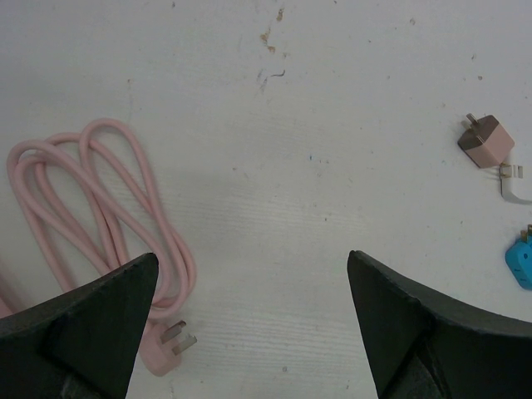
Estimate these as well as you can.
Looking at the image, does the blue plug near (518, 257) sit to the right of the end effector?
Yes

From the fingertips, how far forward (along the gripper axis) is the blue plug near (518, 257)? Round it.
11 cm

